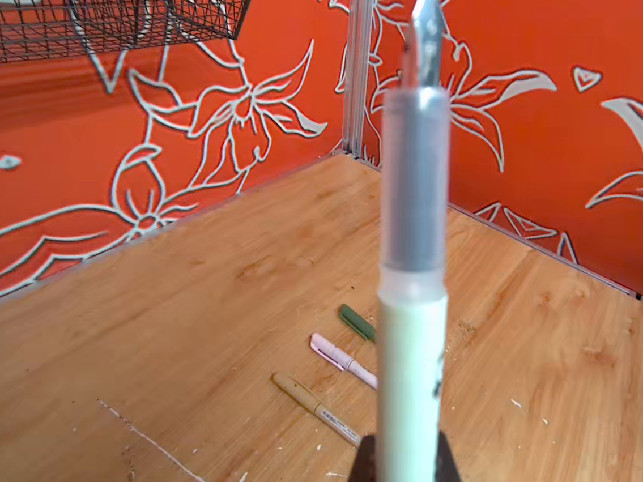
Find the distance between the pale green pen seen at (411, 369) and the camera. 6.1 centimetres
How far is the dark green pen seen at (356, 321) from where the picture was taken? 48.0 centimetres
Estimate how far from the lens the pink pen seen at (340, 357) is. 44.1 centimetres
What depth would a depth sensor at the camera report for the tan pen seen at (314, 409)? 40.2 centimetres
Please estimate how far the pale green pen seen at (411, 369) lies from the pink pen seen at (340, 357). 39.4 centimetres
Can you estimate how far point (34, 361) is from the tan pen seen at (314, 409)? 29.2 centimetres
